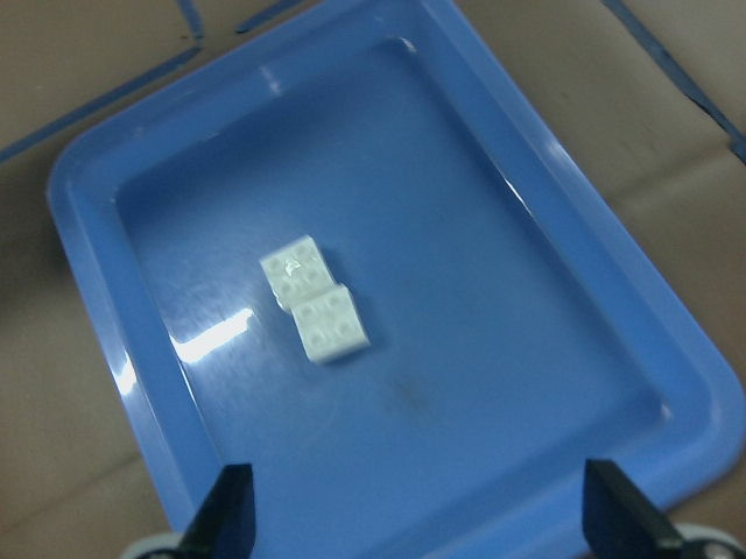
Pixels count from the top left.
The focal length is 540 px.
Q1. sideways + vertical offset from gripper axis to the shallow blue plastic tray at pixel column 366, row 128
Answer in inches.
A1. Left: 0.7 inches, then up: 5.4 inches

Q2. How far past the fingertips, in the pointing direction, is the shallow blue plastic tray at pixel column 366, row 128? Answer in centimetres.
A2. 19.1 centimetres

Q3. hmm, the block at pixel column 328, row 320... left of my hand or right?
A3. Left

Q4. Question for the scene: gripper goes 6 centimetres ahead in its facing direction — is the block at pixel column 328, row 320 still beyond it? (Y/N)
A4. Y

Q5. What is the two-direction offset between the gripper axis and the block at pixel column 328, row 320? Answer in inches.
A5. Left: 1.5 inches, then up: 1.0 inches

